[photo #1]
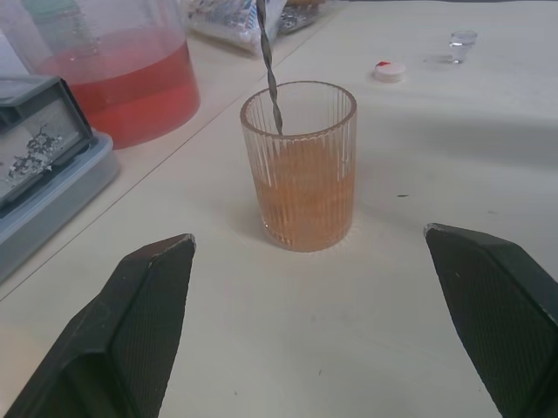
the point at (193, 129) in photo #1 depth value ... 15 inches
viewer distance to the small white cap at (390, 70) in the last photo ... 16 inches
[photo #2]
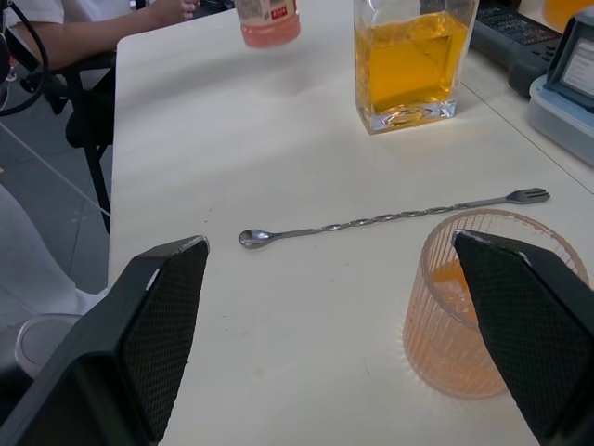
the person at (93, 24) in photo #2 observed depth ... 32 inches
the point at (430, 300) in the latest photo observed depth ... 6 inches
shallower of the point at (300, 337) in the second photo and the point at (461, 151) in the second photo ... the point at (300, 337) in the second photo
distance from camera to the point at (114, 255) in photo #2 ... 12 inches
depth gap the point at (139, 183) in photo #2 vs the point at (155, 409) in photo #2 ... 11 inches
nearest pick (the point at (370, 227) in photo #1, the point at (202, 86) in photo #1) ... the point at (370, 227) in photo #1
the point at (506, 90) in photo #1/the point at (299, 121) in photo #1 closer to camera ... the point at (299, 121) in photo #1
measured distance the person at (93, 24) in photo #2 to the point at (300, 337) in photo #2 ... 36 inches
